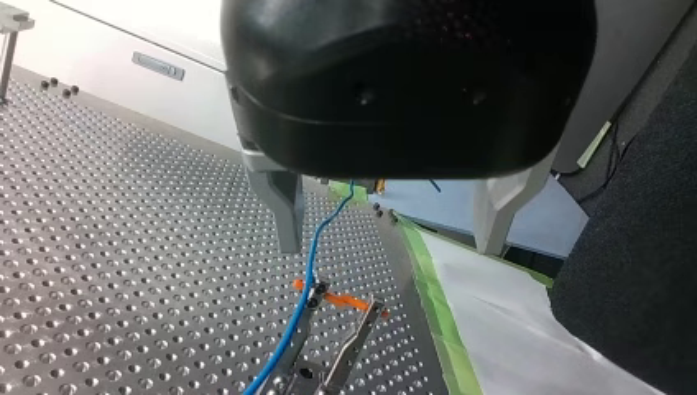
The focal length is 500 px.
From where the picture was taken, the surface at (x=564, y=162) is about 130 cm away.
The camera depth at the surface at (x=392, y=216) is 86 cm.
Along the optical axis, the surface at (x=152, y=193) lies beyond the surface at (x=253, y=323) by 13 cm.
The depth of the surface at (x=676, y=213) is 73 cm.
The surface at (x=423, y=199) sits 98 cm from the camera.
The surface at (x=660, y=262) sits 74 cm from the camera.
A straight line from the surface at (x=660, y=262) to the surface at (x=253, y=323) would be 62 cm long.
